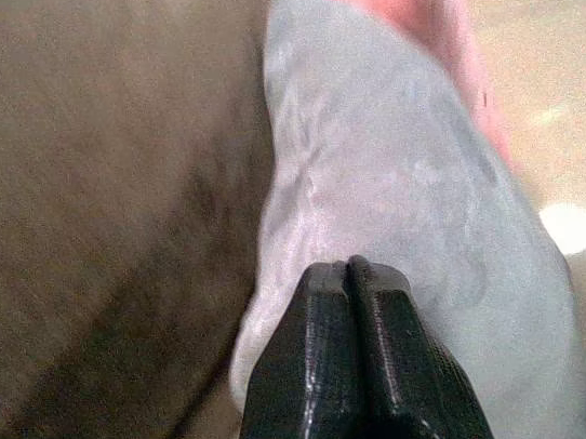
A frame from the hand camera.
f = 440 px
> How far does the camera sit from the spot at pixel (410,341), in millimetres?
65 mm
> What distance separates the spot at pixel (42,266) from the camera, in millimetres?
188 mm
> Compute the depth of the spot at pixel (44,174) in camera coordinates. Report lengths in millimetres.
196 mm
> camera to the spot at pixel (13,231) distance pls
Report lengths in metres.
0.186 m
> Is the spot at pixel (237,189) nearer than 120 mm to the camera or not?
nope
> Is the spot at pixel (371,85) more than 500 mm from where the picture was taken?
nope
